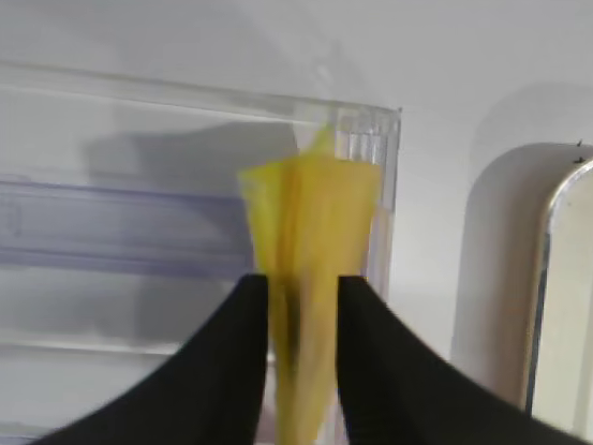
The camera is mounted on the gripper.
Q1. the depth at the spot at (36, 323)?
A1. It's roughly 225 millimeters from the lens.

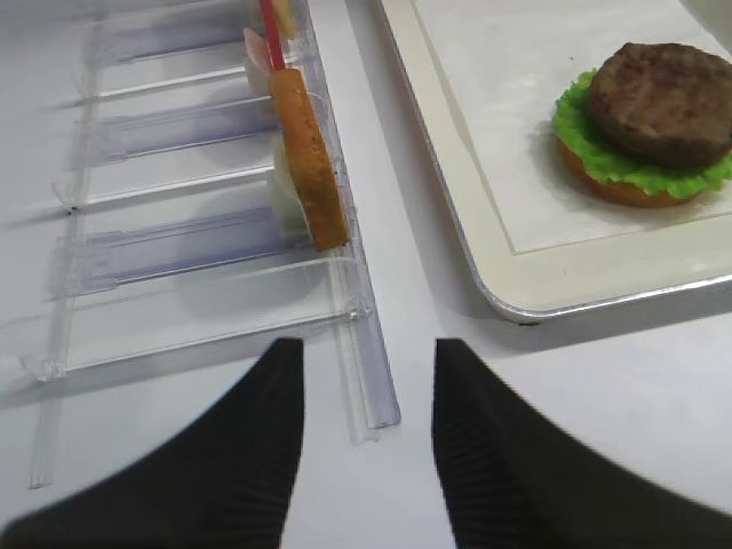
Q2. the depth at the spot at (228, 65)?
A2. It's roughly 442 millimeters from the lens.

